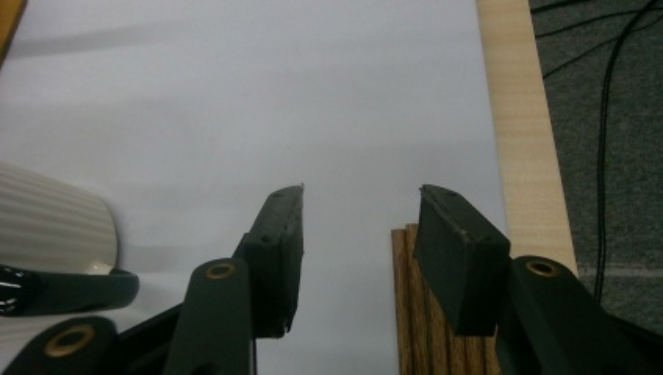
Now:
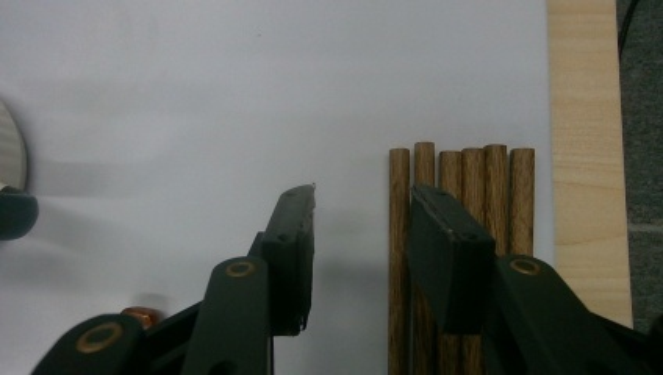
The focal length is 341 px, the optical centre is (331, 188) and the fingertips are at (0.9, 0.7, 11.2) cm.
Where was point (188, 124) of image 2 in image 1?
[238, 213]
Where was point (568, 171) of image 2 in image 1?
[528, 238]
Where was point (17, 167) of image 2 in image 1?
[113, 252]
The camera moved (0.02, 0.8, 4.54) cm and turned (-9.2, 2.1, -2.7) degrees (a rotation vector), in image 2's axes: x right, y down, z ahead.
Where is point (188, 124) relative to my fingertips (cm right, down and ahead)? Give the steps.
Same point in image 1: (238, 213)
Lens distortion: small
Without the rotation = (238, 213) rotated by (9.2, -2.1, 2.7) degrees = (224, 153)
Disparity in x = 224 - 188 = 36 px
Pixels from centre = 224 - 331 = -107 px
Depth = (focal length · move right - pixels from centre · move ahead) / disparity = (341 · 0.02 - (-107) · 4.54) / 36 = (6.82 - (-485.78)) / 36 = 492.6 / 36 = 13.7 cm
Right of the camera = (x - centre x) · depth / focal length = (188 - 331) · 13.7 / 341 = -5.7 cm
Down from the camera = (y - centre y) · depth / focal length = (124 - 188) · 13.7 / 341 = -2.6 cm
From the fingertips = (right, down, depth) - fingertips = (-5.7, -2.6, 13.7) - (0.9, 0.7, 11.2) = (-6.6, -3.3, 2.5) cm
Between the fingers? no
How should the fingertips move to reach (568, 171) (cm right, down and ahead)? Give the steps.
Same point in image 1: (528, 238)
Lens distortion: small
Without the rotation = (528, 238) rotated by (9.2, -2.1, 2.7) degrees = (508, 191)
Disparity in x = 508 - 568 = -60 px
Pixels from centre = 508 - 331 = 177 px
Depth = (focal length · move right - pixels from centre · move ahead) / disparity = (341 · 0.02 - 177 · 4.54) / (-60) = (6.82 - 803.58) / (-60) = -796.76 / (-60) = 13.3 cm
Right of the camera = (x - centre x) · depth / focal length = (568 - 331) · 13.3 / 341 = 9.2 cm
Down from the camera = (y - centre y) · depth / focal length = (171 - 188) · 13.3 / 341 = -0.7 cm
From the fingertips = (right, down, depth) - fingertips = (9.2, -0.7, 13.3) - (0.9, 0.7, 11.2) = (8.3, -1.4, 2.1) cm
Between the fingers? no
